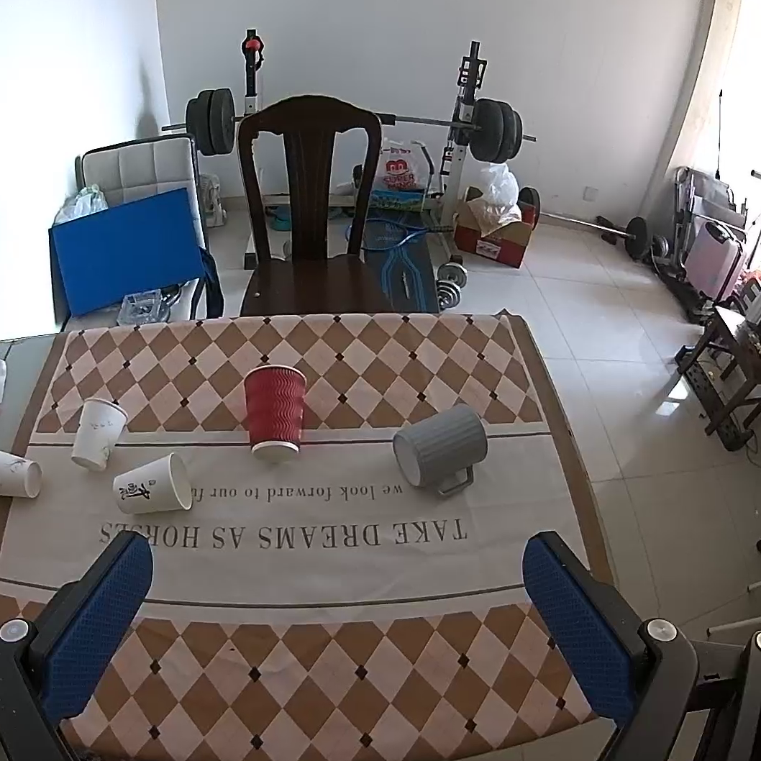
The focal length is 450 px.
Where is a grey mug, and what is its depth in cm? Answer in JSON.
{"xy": [439, 449], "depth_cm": 54.5}
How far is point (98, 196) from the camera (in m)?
1.16
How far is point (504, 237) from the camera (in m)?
2.05
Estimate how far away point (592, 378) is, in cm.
170.7
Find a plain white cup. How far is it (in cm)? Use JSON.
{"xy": [103, 420], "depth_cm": 57.4}
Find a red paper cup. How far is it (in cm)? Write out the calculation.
Location: (275, 390)
Edge pixels: (267, 460), (277, 365)
Span in pixels = √((277 − 267)² + (460 − 365)²) = 96 px
True span ≈ 12.8 cm
Distance from the camera = focal length × true span / span in pixels = 450 × 12.8 / 96 = 60.0 cm
